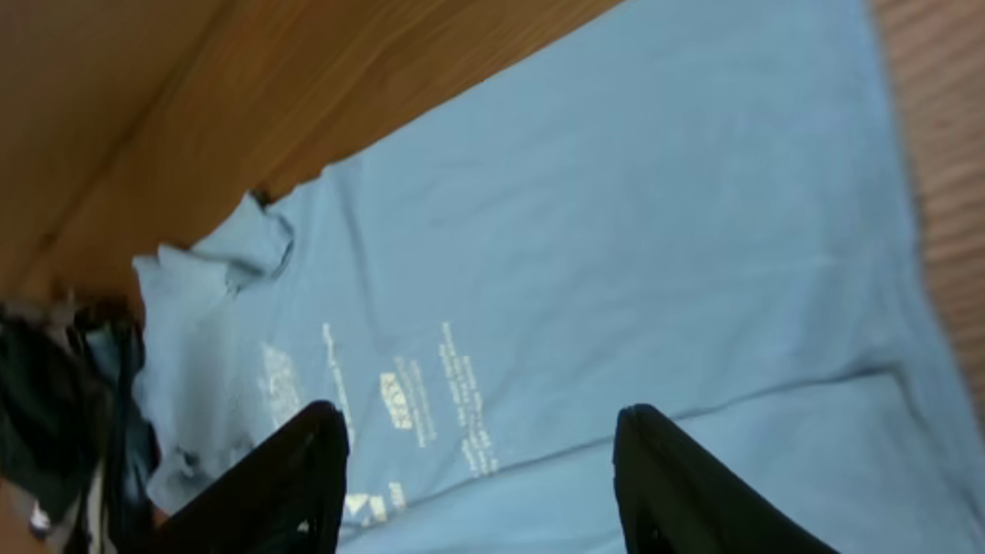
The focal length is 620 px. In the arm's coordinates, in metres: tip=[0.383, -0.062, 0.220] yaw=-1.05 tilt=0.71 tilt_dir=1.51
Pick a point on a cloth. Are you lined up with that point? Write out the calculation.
Cloth: pixel (622, 238)
Spot straight below the gripper: (776, 264)
Gap right in the image ≈ -0.076 m
Gap up in the image ≈ 0.007 m
Image right, in the arm's axes = (cos(yaw), sin(yaw)) = (cos(-1.05), sin(-1.05)) = (0.498, -0.867)
Image up, in the arm's axes = (-sin(yaw), cos(yaw)) = (0.867, 0.498)
Move = gap right × image right + gap up × image up = -0.076 × (0.498, -0.867) + 0.007 × (0.867, 0.498) = (-0.032, 0.069) m
Target = tip + move = (0.383, -0.062) + (-0.032, 0.069) = (0.351, 0.007) m
Distance to move = √((-0.032)² + 0.069²) = 0.076 m
Lined up (within 0.02 m)? 0.076 ≥ 0.02, so no
